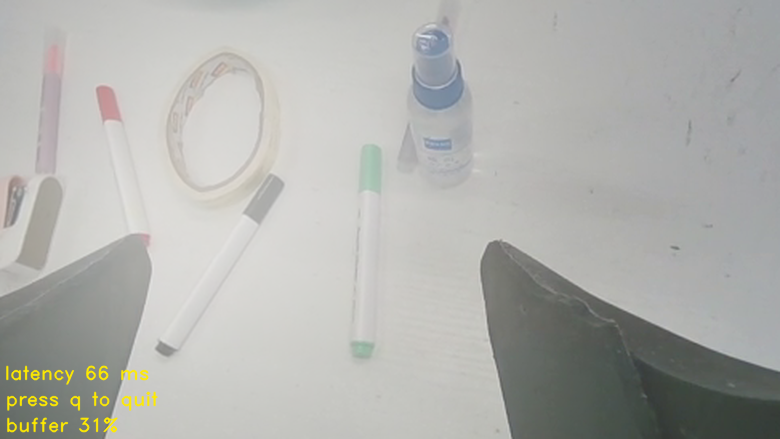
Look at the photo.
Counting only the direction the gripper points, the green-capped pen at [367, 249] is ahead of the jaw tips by 116 mm.
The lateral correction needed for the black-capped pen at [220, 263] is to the left.
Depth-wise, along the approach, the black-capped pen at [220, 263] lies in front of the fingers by 117 mm.
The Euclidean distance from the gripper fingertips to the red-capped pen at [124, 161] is 296 mm.
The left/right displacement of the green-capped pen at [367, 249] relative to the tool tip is 21 mm to the right.
